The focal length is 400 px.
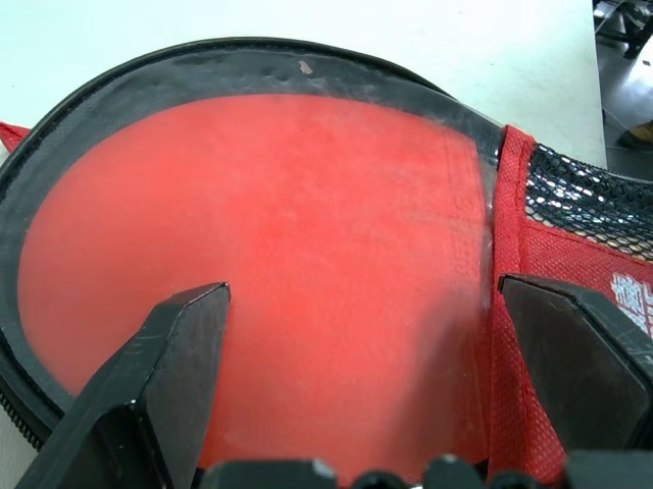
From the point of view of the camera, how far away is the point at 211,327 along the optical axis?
91 millimetres

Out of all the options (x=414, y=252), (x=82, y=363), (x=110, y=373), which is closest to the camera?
(x=110, y=373)

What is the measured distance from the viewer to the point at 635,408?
60 millimetres

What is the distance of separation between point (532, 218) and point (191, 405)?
112 millimetres

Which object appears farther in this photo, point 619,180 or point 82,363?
point 619,180

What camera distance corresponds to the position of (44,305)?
98mm

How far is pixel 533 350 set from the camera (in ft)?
0.287

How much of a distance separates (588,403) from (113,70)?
160 millimetres

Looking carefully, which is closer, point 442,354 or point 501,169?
point 442,354

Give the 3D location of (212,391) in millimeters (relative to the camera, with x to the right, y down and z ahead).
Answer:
(-25, 32, 88)

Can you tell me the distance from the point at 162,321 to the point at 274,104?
103mm

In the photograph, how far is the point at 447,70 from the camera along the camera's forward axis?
0.211 metres

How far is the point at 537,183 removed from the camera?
136 millimetres

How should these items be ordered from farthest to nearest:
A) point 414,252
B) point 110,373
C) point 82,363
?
point 414,252, point 82,363, point 110,373

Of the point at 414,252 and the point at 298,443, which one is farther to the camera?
the point at 414,252

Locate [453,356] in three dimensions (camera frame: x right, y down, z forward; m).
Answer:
(0.033, 0.028, 0.104)

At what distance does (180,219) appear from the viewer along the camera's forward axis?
11.9cm

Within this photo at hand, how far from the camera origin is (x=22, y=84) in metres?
0.160

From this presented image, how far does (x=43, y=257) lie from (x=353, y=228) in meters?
0.086

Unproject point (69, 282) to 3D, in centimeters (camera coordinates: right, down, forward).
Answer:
(-6.6, 0.9, 10.3)

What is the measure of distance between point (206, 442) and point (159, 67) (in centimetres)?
12.4

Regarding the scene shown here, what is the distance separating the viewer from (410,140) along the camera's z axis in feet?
0.485

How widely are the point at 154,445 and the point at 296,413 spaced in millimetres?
39
